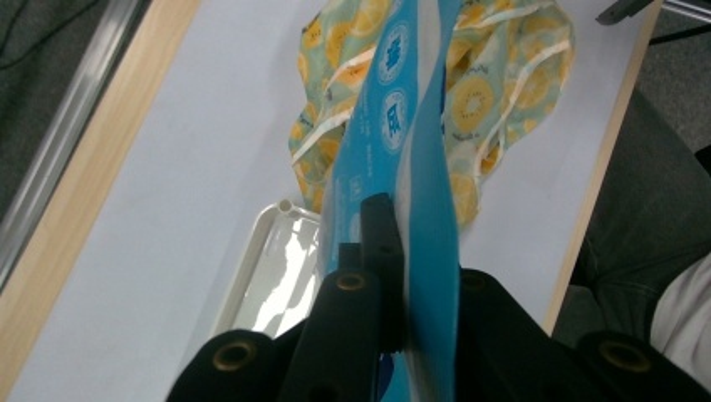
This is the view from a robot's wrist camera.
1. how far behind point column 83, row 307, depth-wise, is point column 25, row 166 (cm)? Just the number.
67.3
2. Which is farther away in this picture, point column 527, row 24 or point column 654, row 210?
point column 654, row 210
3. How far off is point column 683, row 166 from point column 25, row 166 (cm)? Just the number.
152.9
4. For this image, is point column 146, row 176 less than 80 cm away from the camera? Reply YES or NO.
YES.
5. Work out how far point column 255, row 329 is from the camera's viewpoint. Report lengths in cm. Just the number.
38.9
